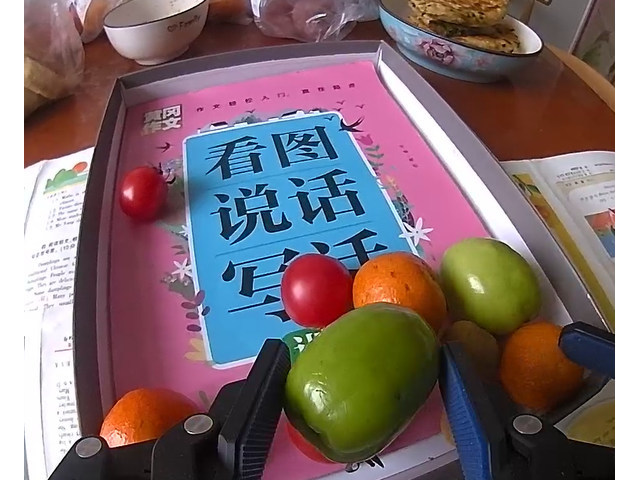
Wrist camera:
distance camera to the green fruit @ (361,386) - 3.6 inches
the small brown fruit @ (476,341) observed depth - 5.7 inches
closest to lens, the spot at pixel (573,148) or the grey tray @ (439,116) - the grey tray @ (439,116)
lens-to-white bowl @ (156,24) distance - 11.5 inches
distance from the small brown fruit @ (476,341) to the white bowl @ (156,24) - 13.9 inches
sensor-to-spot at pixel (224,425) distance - 3.1 inches
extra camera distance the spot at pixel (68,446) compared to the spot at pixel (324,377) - 1.8 inches
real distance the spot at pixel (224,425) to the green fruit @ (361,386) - 1.4 inches
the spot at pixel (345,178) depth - 9.1 inches
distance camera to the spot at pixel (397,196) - 8.8 inches
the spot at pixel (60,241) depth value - 8.3 inches
